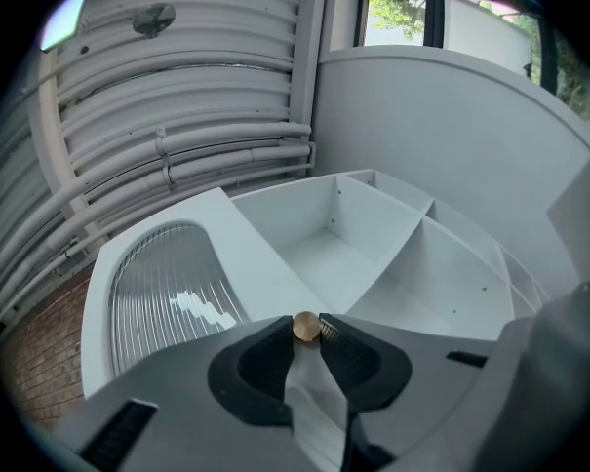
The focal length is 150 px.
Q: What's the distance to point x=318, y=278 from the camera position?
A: 444 millimeters
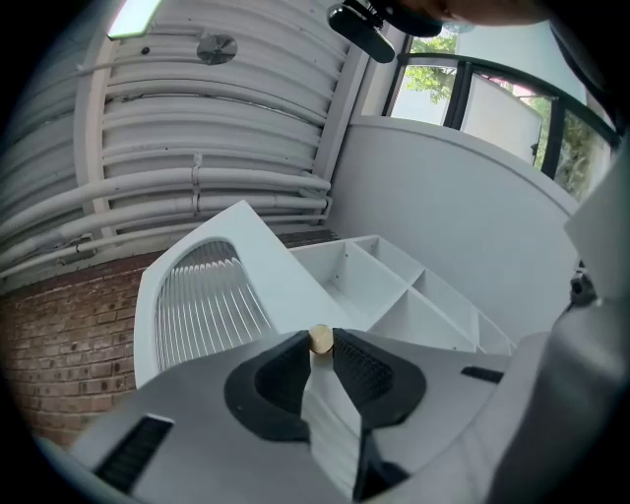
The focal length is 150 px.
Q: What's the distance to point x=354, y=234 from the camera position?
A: 1327 millimeters
